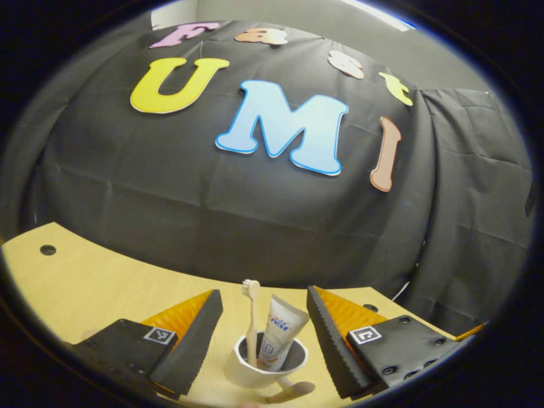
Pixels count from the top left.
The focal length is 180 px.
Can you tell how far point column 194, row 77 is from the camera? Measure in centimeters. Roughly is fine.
49
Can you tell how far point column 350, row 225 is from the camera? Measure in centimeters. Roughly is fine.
65
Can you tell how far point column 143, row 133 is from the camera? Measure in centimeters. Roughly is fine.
46
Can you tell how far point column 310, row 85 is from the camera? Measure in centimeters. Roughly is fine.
58
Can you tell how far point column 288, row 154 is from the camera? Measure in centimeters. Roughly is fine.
58
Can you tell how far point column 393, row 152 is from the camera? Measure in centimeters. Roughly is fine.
64
